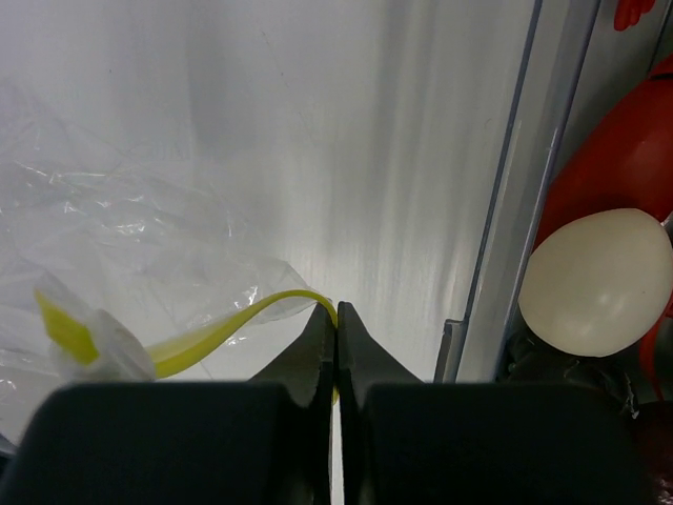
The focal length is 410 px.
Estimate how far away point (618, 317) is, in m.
0.143
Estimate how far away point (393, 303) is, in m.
0.226
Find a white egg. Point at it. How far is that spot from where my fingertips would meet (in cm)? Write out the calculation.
Where the fingertips would meet: at (335, 310), depth: about 14.9 cm
White egg: at (596, 284), depth: about 14.3 cm
Forward = object depth - fingertip depth = 14.3 - 14.9 = -0.6 cm
Right of the fingertips: about 9.1 cm
Down from the fingertips: about -1.0 cm
Distance = sqrt(forward^2 + right^2 + down^2) = sqrt((-0.6)^2 + 9.1^2 + (-1.0)^2) = 9.2 cm
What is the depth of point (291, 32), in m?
0.190
